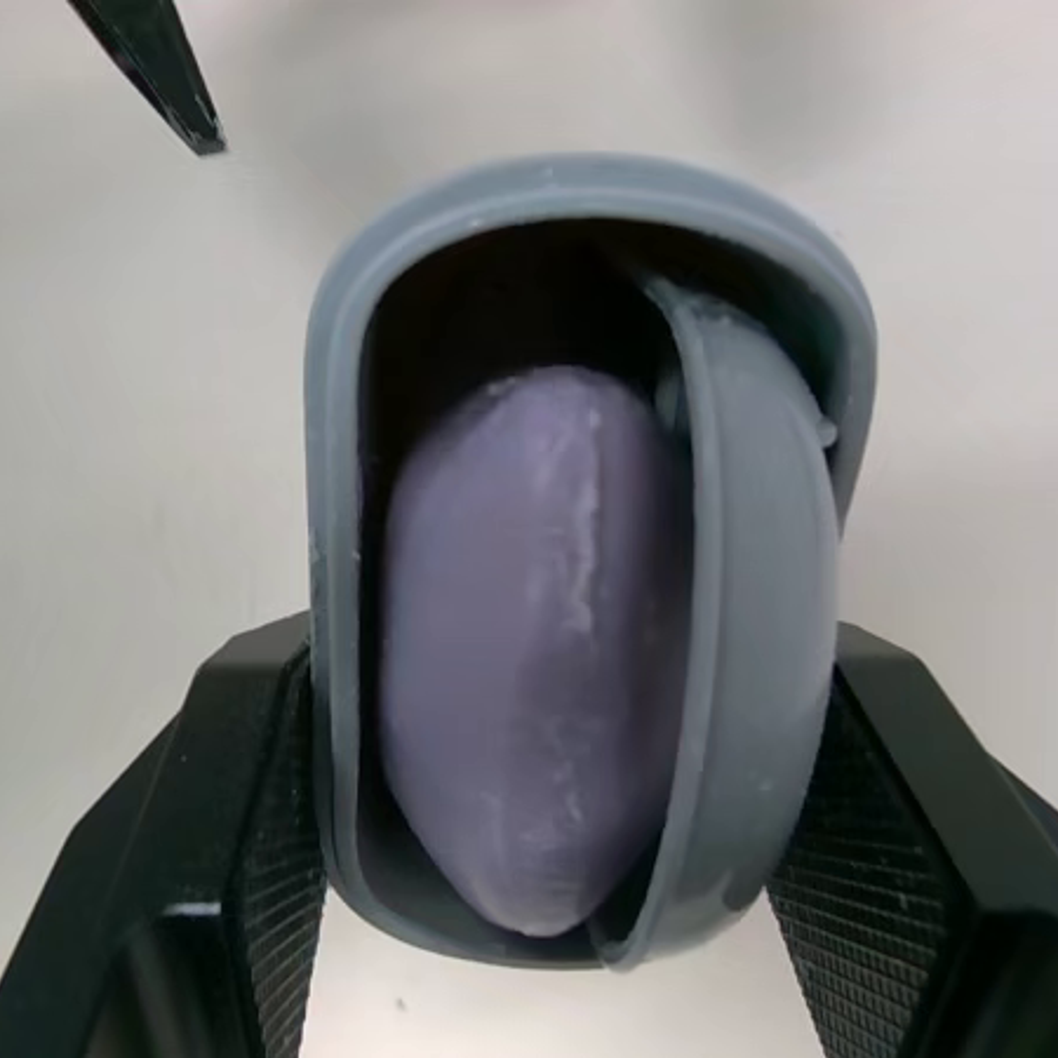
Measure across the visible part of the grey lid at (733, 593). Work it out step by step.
Actual span ≈ 4.4 cm
Opposite edges: (710, 930), (753, 325)
Apparent span = √((753 - 710)² + (930 - 325)²) = 607 px
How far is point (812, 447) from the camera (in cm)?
6.0
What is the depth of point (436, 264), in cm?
6.4
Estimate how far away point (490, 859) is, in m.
0.064
